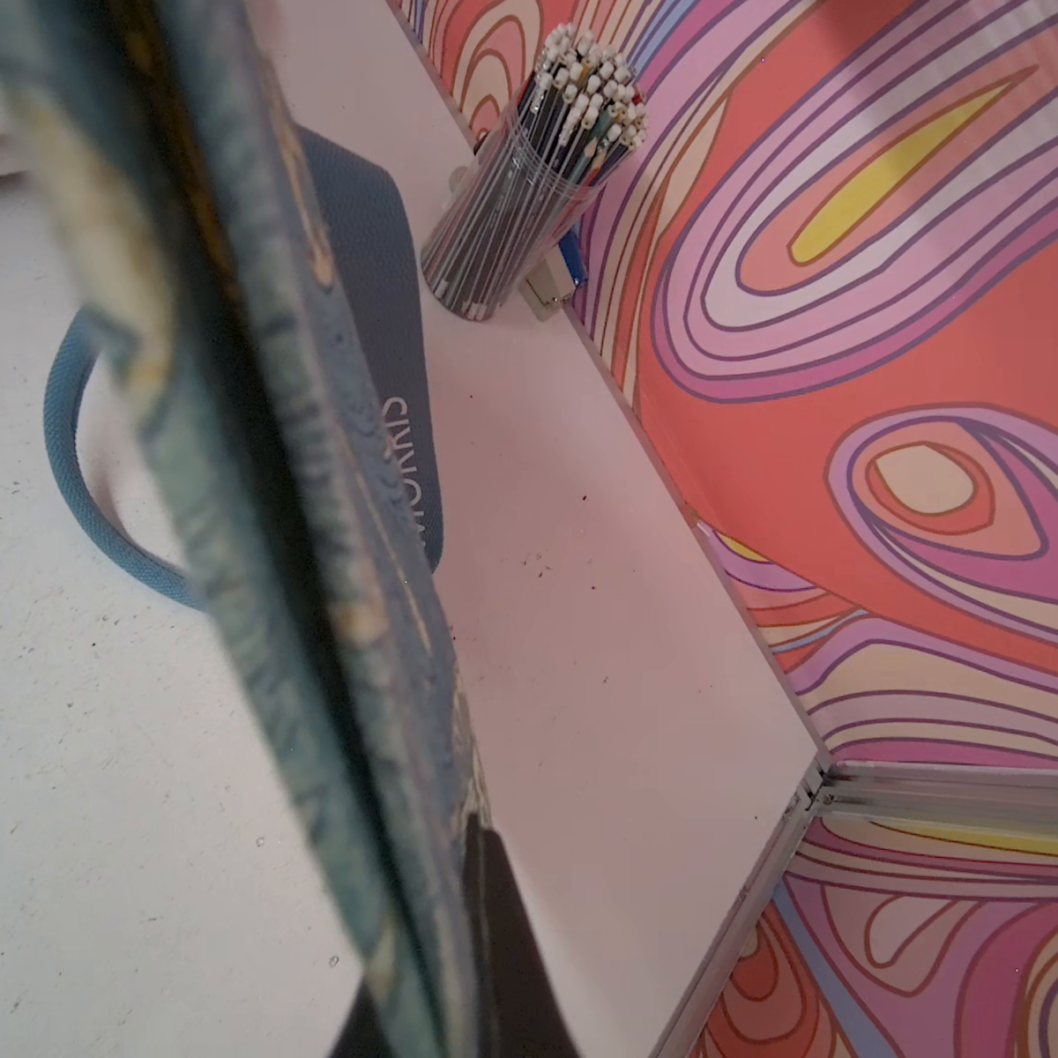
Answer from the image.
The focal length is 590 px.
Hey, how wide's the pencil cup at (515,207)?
0.079 m

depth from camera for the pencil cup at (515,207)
0.419 m

